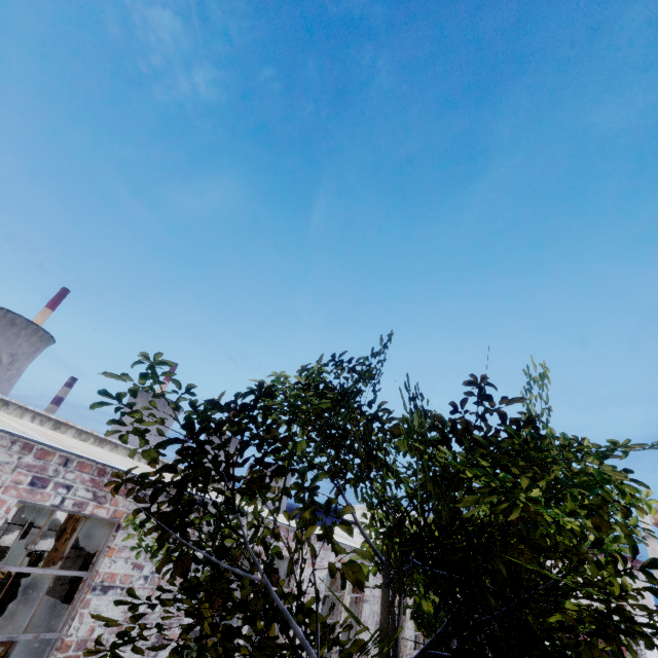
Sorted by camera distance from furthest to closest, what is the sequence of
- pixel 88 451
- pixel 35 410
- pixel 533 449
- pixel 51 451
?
pixel 35 410 > pixel 88 451 > pixel 51 451 > pixel 533 449

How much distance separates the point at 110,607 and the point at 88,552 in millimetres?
13916

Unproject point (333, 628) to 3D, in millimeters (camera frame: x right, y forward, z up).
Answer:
(70, 5000, -4555)

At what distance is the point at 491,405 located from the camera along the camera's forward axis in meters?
3.70

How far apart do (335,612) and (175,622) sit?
7930 millimetres

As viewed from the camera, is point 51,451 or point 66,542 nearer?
point 51,451

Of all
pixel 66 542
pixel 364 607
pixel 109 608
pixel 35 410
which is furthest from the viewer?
pixel 35 410

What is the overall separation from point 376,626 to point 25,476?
15.9 m

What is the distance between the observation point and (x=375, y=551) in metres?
4.43

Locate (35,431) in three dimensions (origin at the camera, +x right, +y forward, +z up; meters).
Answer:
(-5.93, 6.64, -2.07)

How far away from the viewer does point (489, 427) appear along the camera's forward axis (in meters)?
3.62

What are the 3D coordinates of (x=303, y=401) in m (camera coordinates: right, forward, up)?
(-0.33, 4.37, -0.96)

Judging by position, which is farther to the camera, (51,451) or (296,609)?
(51,451)

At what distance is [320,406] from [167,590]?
7.86 ft

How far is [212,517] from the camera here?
4996 mm

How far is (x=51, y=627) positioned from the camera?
40.2 ft

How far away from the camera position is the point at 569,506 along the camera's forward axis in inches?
82.6

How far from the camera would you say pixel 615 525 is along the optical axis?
354 centimetres

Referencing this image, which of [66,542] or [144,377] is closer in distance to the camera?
[144,377]

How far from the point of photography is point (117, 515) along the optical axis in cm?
582

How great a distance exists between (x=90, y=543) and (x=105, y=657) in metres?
7.85

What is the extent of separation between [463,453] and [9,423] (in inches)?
308

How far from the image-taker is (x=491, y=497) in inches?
99.3
